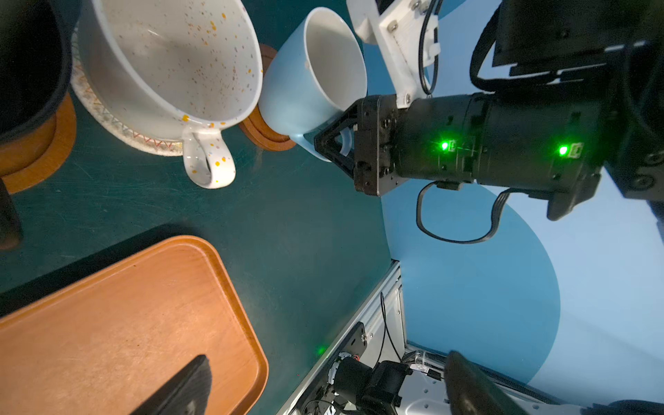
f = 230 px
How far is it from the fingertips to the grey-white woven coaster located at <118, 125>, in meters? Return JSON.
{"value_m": 0.220}

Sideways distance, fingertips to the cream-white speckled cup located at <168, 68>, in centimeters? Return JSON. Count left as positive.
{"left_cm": 13.3}

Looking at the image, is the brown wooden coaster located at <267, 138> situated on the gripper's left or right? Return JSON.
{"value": "left"}

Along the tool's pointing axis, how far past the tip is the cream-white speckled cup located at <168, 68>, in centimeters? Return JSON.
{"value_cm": 17.6}

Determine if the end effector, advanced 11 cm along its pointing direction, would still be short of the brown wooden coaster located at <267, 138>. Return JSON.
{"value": true}

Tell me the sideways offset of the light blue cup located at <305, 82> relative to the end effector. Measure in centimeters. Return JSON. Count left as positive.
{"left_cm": 1.6}

